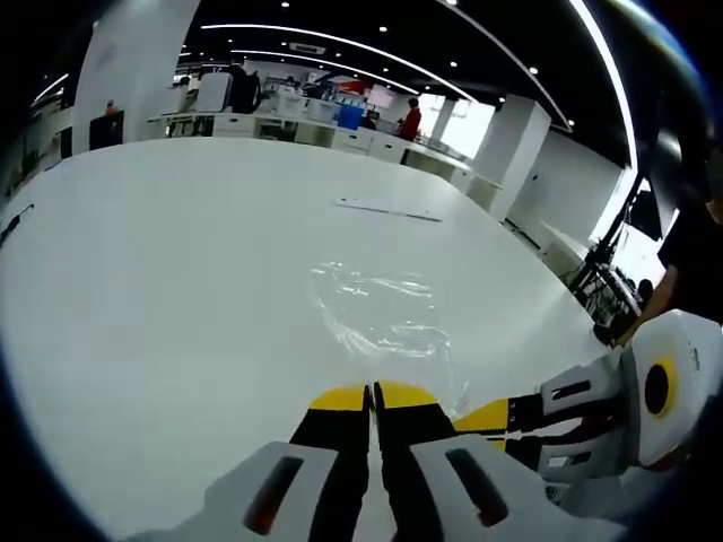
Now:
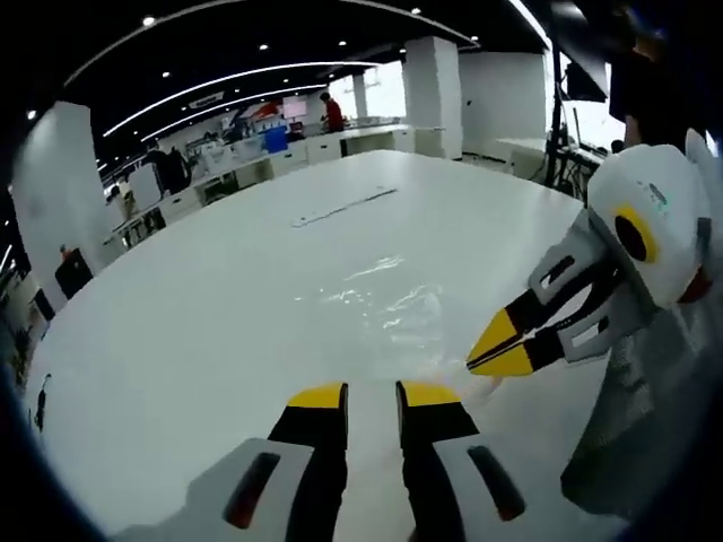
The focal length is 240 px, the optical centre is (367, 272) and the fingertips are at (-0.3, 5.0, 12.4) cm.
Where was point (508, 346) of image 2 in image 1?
[493, 435]
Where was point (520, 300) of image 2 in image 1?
[524, 399]
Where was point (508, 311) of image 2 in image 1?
[510, 403]
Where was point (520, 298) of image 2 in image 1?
[525, 397]
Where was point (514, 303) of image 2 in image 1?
[518, 399]
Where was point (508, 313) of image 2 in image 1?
[509, 405]
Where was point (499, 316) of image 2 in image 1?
[498, 403]
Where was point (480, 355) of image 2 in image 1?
[465, 430]
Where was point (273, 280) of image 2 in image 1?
[290, 241]
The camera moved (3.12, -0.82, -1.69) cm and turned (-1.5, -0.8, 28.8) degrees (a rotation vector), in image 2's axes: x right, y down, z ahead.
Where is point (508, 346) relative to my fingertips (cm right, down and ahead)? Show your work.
In image 1: (493, 435)
Lens distortion: too large to triangulate
Depth by eye ≈ 13.4 cm
Right of the camera ≈ 9.4 cm
Down from the camera ≈ 4.9 cm
Offset = (right, down, depth) - fingertips = (9.4, 4.9, 13.4) - (-0.3, 5.0, 12.4) = (9.7, -0.1, 1.0) cm
Between the fingers? no
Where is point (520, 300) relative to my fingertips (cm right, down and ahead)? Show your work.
In image 1: (524, 399)
Lens distortion: too large to triangulate
Depth by eye ≈ 13.0 cm
Right of the camera ≈ 9.8 cm
Down from the camera ≈ 1.8 cm
Offset = (right, down, depth) - fingertips = (9.8, 1.8, 13.0) - (-0.3, 5.0, 12.4) = (10.1, -3.2, 0.6) cm
Between the fingers? no
